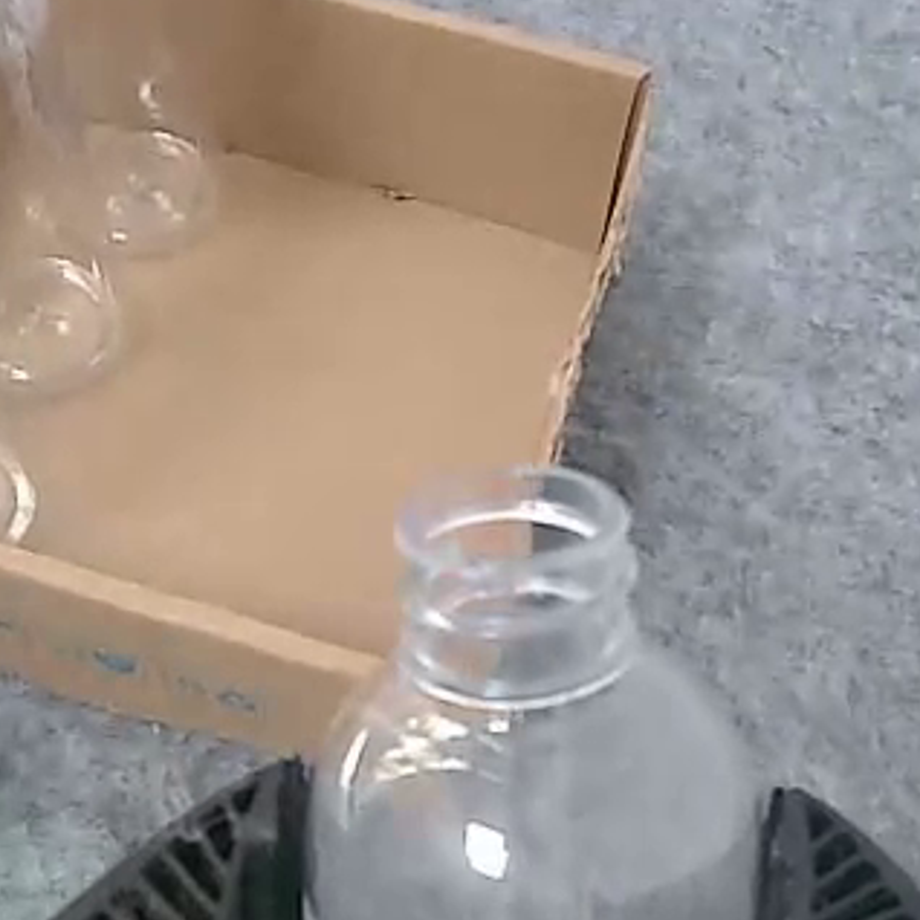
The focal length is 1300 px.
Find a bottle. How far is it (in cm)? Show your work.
Position in the image: (533, 840)
Endpoints: (311, 882), (753, 882)
Size in the image = 753 - 311 = 442 px
Physical size: about 4.3 cm
Depth = focal length * physical size / size in the image = 1300 * 4.3 / 442 = 12.6 cm
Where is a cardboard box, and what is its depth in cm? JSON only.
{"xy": [371, 328], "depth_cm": 34.2}
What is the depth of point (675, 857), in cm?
12.3
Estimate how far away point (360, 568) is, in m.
0.307
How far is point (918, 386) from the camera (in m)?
0.343
